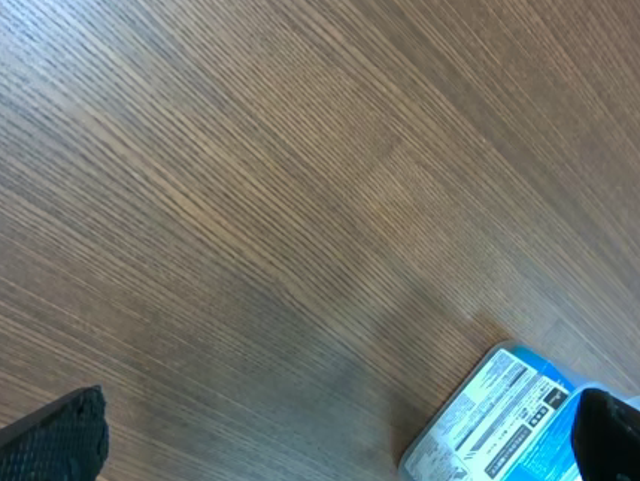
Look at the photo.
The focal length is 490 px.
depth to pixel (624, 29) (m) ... 0.269
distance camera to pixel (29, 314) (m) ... 0.211
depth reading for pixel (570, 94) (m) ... 0.268
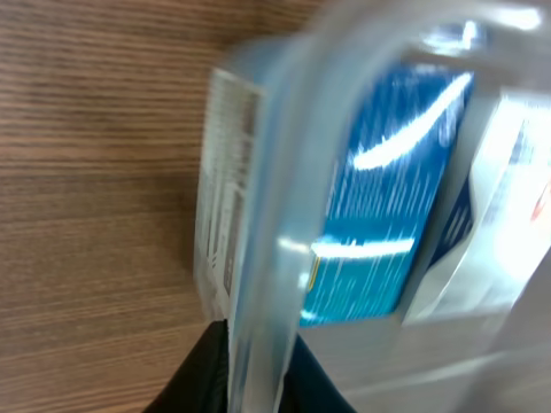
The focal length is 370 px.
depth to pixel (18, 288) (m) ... 0.145
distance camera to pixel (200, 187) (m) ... 0.155
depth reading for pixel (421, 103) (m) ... 0.129
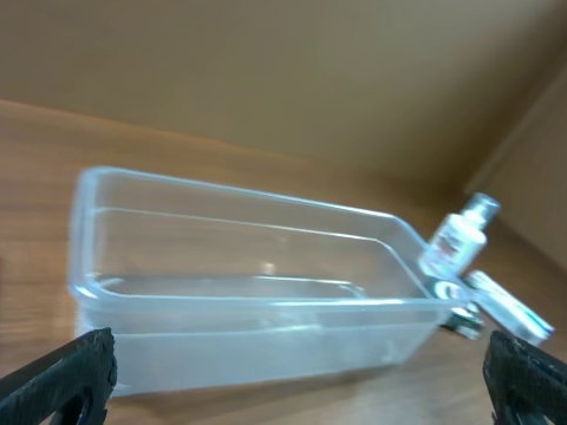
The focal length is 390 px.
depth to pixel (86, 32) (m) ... 0.486
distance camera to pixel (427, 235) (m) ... 0.674
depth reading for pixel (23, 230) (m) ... 0.331
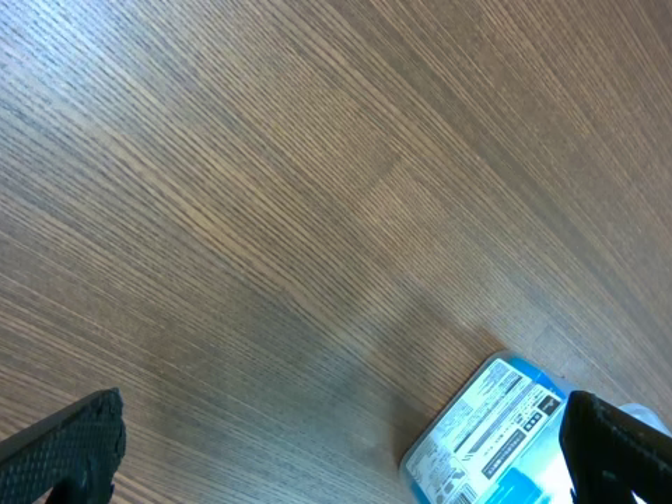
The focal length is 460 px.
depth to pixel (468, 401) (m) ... 0.284
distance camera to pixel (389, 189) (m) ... 0.247
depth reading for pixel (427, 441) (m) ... 0.284
